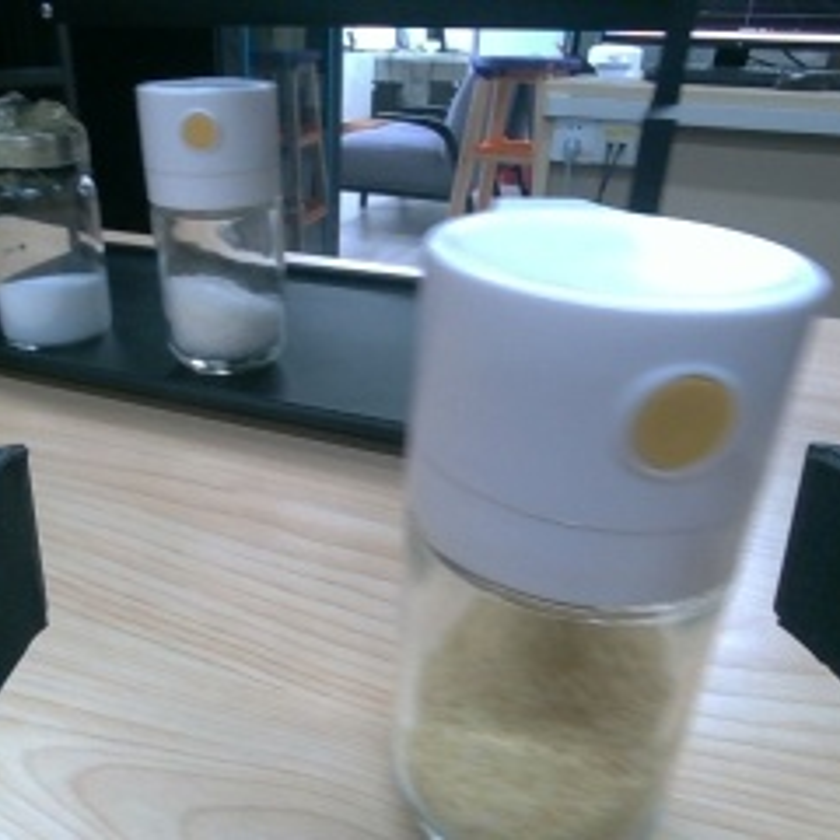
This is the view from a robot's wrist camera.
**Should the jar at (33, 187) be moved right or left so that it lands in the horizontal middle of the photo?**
right

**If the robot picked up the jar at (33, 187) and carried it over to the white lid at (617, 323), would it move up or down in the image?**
down

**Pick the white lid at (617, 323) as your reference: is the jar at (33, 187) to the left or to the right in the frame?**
left

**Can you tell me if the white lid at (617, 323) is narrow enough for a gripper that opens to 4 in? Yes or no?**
Yes

